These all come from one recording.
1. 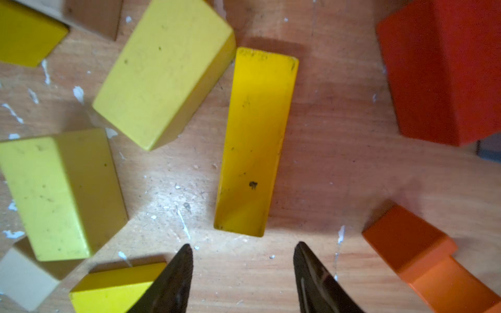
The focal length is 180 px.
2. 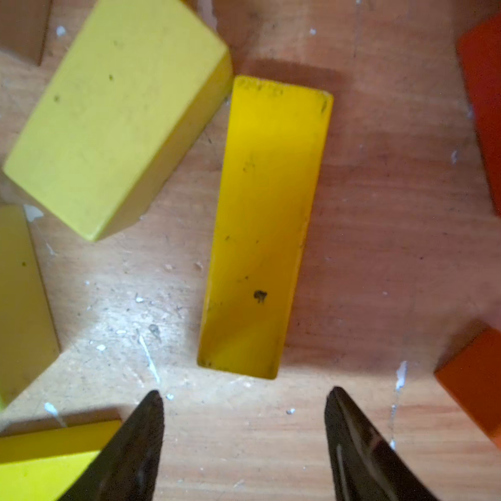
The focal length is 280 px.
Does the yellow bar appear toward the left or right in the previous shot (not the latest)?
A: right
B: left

B: left

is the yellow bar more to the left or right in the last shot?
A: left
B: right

A: left

